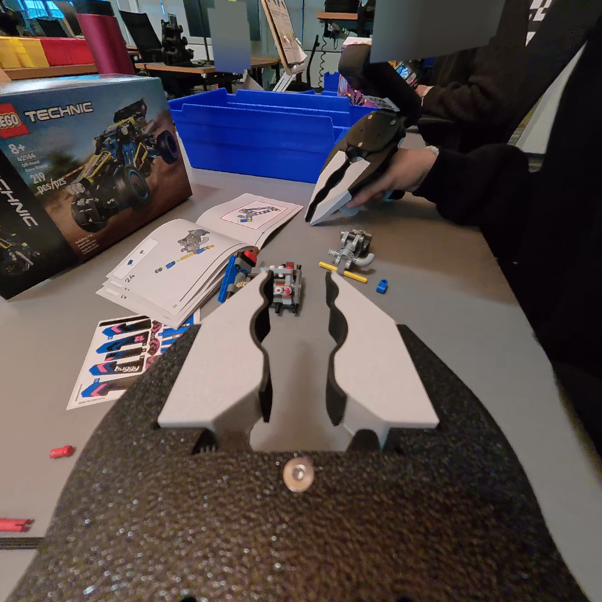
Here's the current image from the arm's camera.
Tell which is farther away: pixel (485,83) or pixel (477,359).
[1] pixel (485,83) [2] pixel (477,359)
1
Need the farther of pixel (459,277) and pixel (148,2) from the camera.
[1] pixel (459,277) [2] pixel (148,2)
2
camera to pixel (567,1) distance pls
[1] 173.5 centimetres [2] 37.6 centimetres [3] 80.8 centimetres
3
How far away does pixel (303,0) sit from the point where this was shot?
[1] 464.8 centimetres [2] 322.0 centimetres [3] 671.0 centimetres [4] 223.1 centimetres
1
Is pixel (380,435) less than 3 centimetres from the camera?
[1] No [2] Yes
1
